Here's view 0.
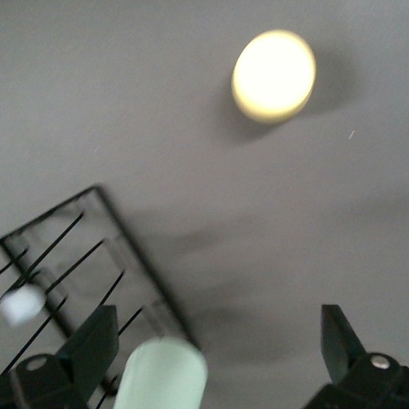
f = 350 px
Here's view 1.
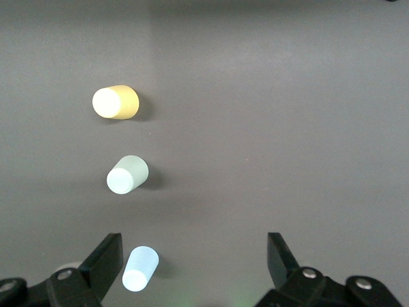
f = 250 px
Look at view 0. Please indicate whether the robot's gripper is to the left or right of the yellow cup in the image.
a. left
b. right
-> a.
